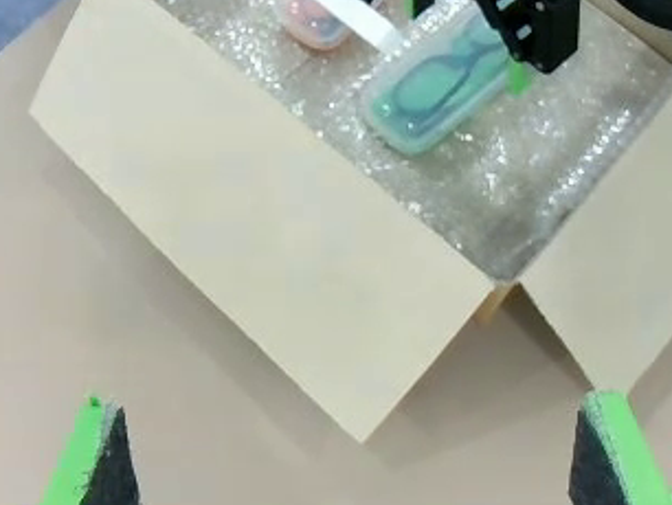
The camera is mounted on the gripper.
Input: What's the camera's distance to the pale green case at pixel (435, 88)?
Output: I'd say 0.522 m.
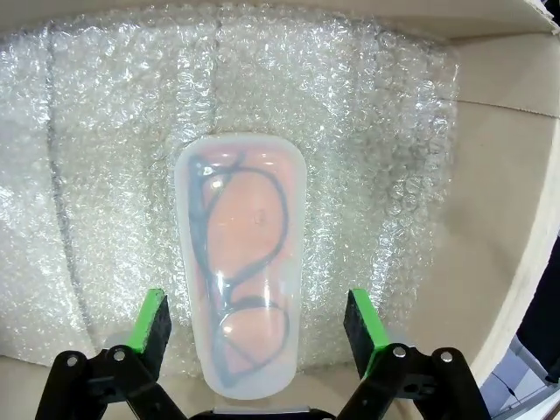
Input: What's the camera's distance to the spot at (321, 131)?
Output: I'd say 0.158 m.
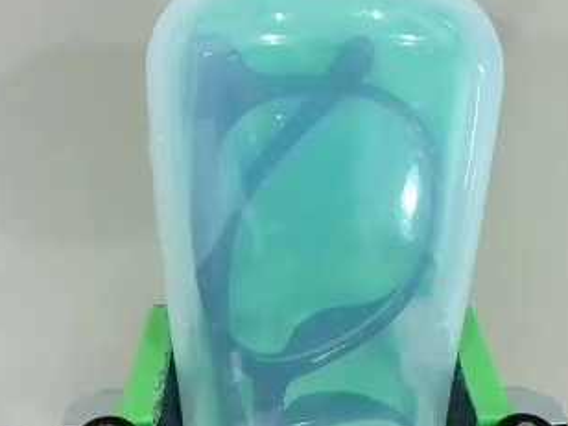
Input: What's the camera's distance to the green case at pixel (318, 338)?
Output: I'd say 0.119 m.
